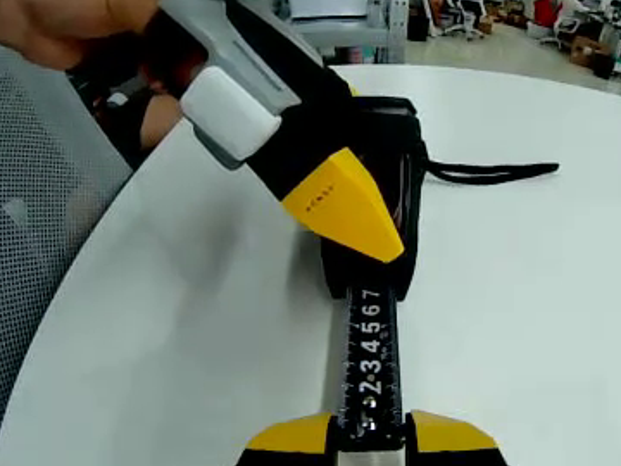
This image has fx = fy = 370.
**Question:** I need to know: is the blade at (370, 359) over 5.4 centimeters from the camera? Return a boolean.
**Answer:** True

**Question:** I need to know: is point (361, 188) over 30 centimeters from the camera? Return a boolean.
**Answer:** False

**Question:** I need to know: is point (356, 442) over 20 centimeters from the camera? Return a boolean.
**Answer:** False

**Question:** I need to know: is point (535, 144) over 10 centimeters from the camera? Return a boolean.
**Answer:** True

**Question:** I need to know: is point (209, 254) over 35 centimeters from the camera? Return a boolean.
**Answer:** False

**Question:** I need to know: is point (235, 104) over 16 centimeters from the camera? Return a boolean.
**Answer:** False

